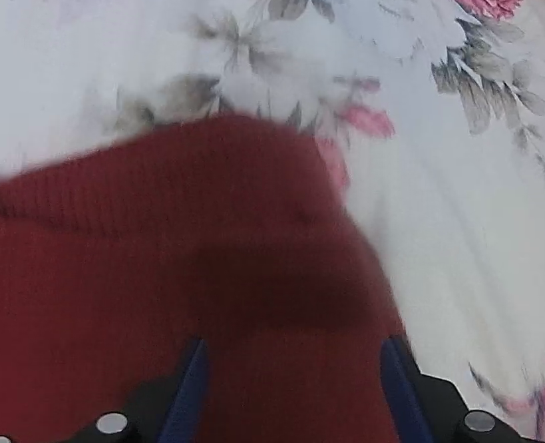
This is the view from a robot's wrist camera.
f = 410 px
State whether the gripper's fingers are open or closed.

The gripper's fingers are open, with a wide gap between them.

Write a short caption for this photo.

A dark red piece of fabric lies on a white floral cloth beneath a gripper.

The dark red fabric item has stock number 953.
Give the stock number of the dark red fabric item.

The stock number of the dark red fabric item is 953.

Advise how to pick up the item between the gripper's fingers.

Pinch the fabric gently and lift slowly.

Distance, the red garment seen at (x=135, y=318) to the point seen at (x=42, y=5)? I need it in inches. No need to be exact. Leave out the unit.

11

